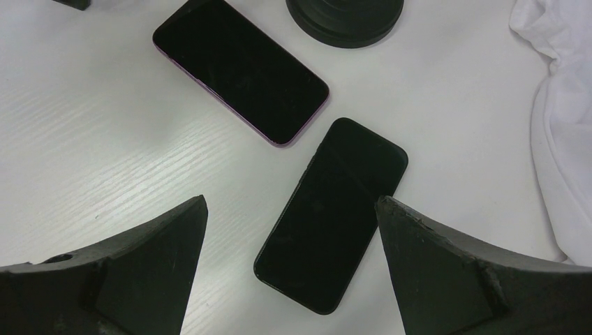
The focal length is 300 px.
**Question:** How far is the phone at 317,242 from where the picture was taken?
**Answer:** 0.230 m

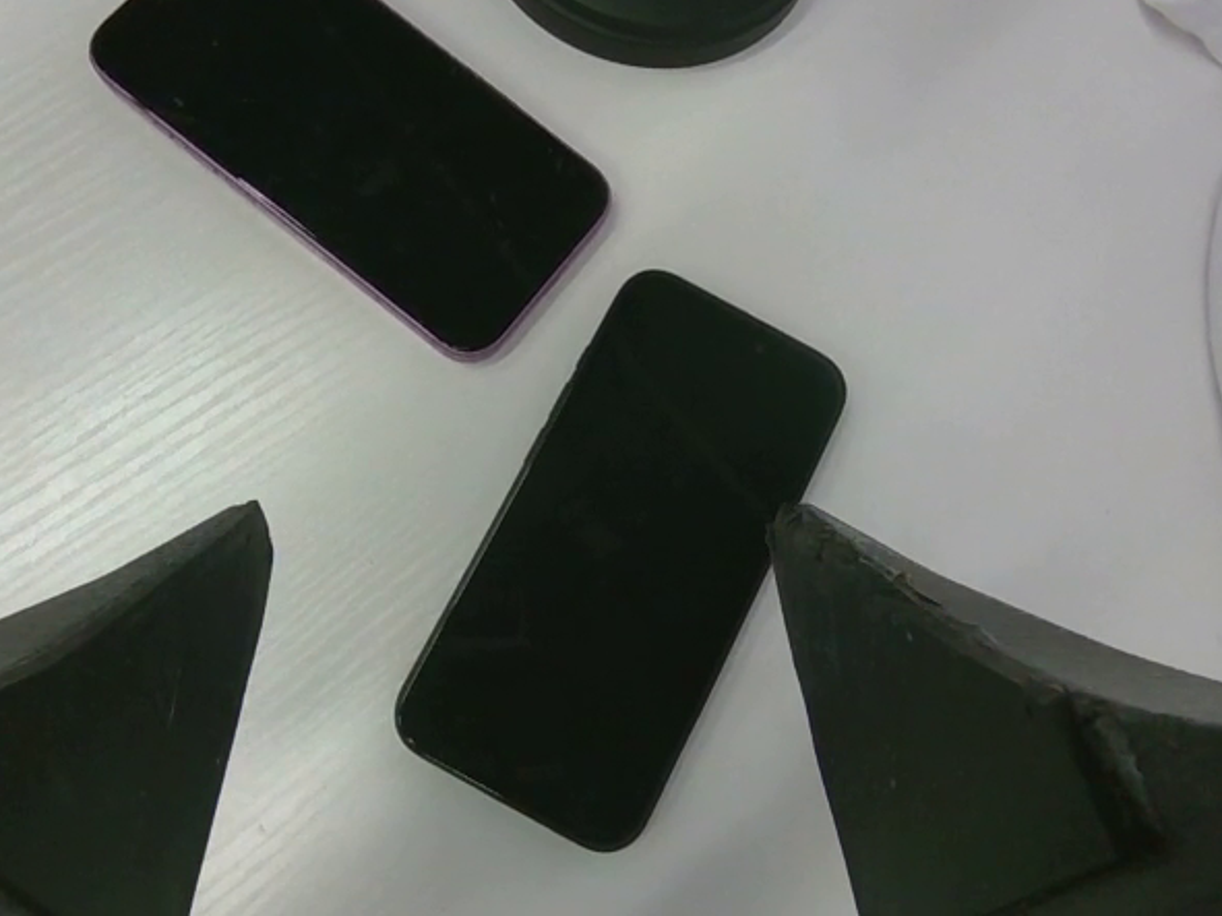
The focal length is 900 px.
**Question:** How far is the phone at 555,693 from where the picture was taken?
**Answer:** 0.228 m

